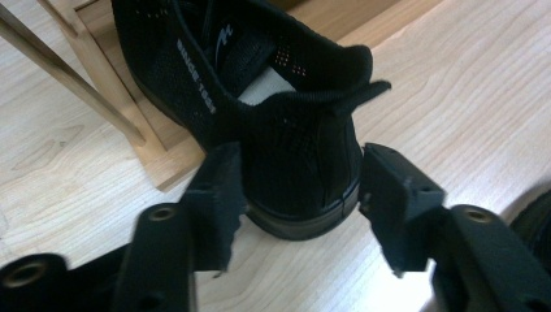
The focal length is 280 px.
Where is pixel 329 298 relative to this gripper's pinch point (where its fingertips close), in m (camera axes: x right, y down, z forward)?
(0.026, 0.092, 0.074)

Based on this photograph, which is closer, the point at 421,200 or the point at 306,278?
the point at 421,200

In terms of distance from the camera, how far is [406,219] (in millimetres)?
75

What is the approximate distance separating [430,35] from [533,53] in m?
0.089

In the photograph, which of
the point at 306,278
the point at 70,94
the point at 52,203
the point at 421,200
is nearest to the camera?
the point at 421,200

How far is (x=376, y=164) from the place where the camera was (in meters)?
0.091

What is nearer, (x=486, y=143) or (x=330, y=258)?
(x=330, y=258)

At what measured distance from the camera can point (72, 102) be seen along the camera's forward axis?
24.5cm

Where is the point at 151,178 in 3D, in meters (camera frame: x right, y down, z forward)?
(-0.092, 0.017, 0.208)

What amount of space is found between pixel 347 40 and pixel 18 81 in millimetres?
300

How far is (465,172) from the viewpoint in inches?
8.42

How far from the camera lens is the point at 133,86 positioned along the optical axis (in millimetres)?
243

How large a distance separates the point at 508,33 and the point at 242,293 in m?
0.323

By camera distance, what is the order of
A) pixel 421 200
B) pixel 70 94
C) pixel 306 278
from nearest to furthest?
pixel 421 200, pixel 306 278, pixel 70 94

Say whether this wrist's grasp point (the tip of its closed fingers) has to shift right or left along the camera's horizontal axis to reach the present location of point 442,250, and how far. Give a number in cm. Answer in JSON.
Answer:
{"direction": "right", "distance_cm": 3.3}

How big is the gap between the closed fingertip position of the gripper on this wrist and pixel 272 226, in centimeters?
8.1

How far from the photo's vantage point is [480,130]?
226mm

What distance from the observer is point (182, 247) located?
0.060m

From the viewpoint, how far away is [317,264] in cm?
19.4

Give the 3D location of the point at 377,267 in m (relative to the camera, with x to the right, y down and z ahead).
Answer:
(0.070, 0.076, 0.192)

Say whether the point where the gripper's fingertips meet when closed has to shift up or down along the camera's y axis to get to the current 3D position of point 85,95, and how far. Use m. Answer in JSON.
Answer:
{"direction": "up", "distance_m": 0.035}

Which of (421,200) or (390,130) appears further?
(390,130)

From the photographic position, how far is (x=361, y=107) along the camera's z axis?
9.29 inches

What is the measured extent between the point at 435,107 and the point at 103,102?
247mm

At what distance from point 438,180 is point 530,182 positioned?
68mm

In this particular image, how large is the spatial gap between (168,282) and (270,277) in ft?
0.500

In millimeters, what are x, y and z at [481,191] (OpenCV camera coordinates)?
(153, 26, 208)
